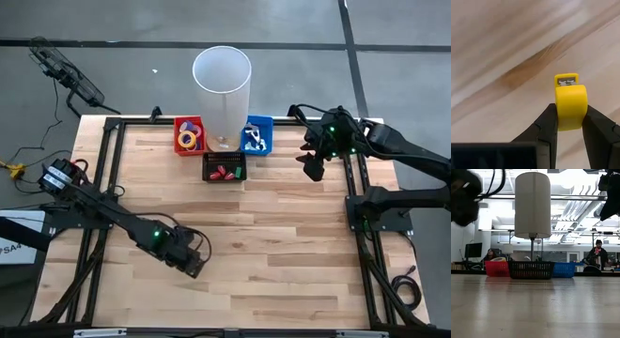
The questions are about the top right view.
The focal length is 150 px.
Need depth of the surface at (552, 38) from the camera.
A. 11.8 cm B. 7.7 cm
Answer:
A. 11.8 cm
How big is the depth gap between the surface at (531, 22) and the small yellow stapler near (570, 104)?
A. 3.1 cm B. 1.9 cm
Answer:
A. 3.1 cm
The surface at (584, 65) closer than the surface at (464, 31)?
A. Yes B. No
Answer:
B. No
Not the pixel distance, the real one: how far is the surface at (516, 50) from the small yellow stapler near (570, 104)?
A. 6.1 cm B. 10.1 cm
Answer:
A. 6.1 cm
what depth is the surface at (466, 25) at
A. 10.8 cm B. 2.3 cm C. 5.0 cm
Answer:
A. 10.8 cm
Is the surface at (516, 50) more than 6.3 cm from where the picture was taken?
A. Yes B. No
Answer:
A. Yes
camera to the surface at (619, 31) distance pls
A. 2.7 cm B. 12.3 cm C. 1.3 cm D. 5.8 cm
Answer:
B. 12.3 cm
